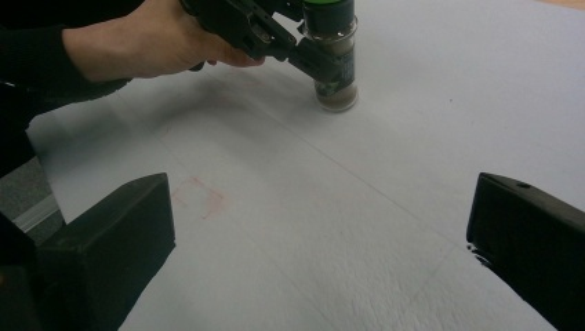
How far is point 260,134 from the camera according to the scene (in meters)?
0.285

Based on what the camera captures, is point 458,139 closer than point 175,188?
Yes

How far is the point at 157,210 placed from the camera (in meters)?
0.079

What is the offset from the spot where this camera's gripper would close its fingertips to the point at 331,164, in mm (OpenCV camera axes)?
(24, -7, 138)

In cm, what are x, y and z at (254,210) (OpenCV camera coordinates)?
(-3.0, 3.6, 23.8)

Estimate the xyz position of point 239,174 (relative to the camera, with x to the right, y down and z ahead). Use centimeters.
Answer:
(-4.6, 0.8, 26.2)

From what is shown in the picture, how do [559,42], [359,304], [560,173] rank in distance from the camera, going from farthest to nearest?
[559,42], [560,173], [359,304]

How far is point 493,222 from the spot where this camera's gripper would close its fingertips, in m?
0.056

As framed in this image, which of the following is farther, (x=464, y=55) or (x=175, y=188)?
(x=464, y=55)

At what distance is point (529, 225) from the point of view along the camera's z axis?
0.072m

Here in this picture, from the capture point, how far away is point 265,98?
1.026 ft

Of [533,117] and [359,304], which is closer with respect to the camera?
[359,304]

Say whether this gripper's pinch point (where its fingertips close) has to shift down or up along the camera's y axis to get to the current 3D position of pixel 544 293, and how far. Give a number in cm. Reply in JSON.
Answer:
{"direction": "down", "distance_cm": 2.4}

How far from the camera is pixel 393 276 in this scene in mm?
192

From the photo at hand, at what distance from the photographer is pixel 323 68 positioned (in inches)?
9.11

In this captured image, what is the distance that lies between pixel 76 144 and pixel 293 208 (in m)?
0.257

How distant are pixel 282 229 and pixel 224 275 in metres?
0.052

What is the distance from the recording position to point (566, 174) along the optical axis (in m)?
0.210

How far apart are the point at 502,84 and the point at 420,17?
13.4 cm

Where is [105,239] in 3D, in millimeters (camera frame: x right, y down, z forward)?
(-38, 15, 60)

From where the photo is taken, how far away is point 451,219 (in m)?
0.207

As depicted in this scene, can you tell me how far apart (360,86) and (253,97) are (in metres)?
0.111

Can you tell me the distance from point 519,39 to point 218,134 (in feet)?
1.027

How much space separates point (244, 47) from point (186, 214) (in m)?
0.139

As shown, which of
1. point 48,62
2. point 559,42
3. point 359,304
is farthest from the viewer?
point 559,42

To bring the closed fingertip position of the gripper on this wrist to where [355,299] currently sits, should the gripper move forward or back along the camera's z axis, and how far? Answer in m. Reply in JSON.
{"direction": "forward", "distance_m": 0.076}

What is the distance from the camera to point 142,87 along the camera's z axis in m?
0.362
